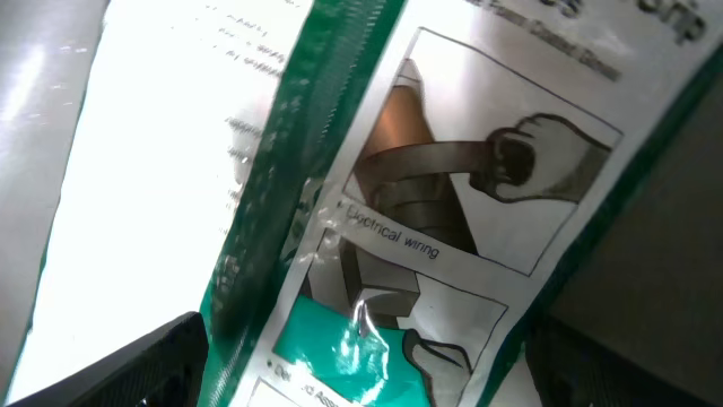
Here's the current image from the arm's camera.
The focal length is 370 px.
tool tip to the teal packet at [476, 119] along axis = 2.0 centimetres
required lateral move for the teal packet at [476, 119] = right
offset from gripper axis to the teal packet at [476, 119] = 2.9 centimetres right, 5.1 centimetres up
